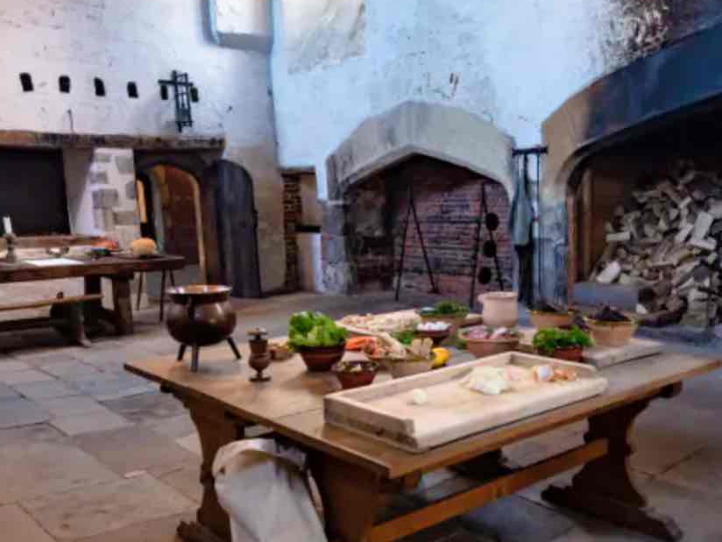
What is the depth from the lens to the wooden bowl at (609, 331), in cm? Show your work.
Edges: (588, 325), (636, 328)
True size across the line of sight ≈ 18.4 cm
Size in the image = √((636 − 588)² + (328 − 325)²) = 48 px
Focal length ≈ 810 px
Distance from the camera = focal length × true size ÷ size in the image = 810 × 18.4 ÷ 48 = 310.5 cm
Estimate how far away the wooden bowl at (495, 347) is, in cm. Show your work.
Edges: (465, 347), (519, 346)
True size across the line of sight ≈ 19.7 cm
Size in the image = √((519 − 465)² + (347 − 346)²) = 54 px
Distance from the camera = focal length × true size ÷ size in the image = 810 × 19.7 ÷ 54 = 295.5 cm
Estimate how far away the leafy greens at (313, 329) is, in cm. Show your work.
Edges: (287, 332), (347, 332)
True size across the line of sight ≈ 21.3 cm
Size in the image = 347 − 287 = 60 px
Distance from the camera = focal length × true size ÷ size in the image = 810 × 21.3 ÷ 60 = 287.6 cm
